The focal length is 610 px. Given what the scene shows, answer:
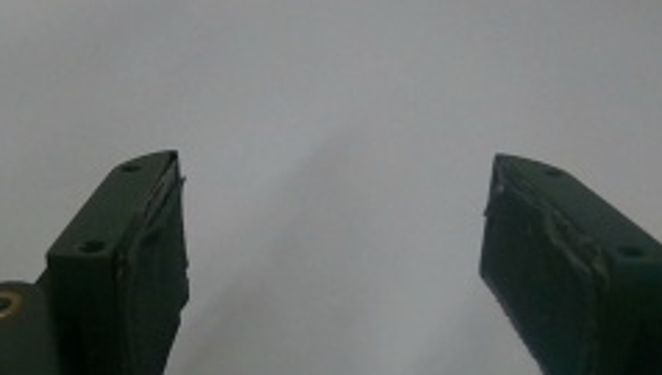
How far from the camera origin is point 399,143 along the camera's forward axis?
0.170 meters

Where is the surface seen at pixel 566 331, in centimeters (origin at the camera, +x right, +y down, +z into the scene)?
(3.3, 2.1, 8.7)

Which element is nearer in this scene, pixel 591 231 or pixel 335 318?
pixel 591 231

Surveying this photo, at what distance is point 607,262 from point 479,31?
4.95 inches

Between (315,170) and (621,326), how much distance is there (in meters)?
0.095

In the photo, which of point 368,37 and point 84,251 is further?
point 368,37

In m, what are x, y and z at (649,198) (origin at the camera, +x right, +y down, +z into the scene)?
(0.091, 0.003, 0.178)

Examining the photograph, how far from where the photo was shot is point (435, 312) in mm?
154

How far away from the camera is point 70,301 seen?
7.3 cm

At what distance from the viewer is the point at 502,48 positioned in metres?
0.189

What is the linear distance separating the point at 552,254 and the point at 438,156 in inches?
3.24

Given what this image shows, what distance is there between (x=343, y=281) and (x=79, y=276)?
8.8cm

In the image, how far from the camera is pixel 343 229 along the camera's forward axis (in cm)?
15.7

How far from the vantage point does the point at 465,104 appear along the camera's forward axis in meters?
0.179

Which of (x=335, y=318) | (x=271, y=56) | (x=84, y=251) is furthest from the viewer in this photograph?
(x=271, y=56)

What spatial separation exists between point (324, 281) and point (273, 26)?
76 millimetres

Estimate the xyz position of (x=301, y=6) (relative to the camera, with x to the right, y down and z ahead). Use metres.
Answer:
(-0.009, -0.053, 0.181)

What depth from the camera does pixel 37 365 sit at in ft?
0.202

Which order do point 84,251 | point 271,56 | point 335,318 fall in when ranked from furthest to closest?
point 271,56 → point 335,318 → point 84,251

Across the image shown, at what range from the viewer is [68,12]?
0.542ft

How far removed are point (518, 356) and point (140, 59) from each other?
0.127 m

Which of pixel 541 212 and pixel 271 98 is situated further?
pixel 271 98

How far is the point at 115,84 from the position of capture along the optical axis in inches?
6.30
